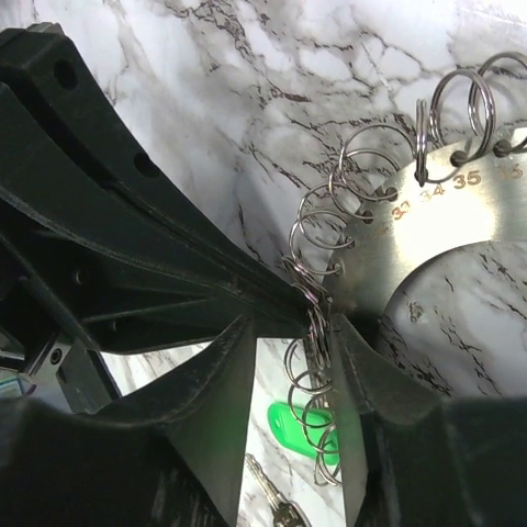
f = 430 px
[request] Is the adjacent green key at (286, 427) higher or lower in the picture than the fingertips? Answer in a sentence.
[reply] The adjacent green key at (286, 427) is lower in the picture.
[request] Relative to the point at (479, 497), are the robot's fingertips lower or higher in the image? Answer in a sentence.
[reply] In the image, the robot's fingertips appear higher than the point at (479, 497).
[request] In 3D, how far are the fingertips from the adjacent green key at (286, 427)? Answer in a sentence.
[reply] Distance from the claw tips to the adjacent green key at (286, 427) is estimated at 0.074 meters.
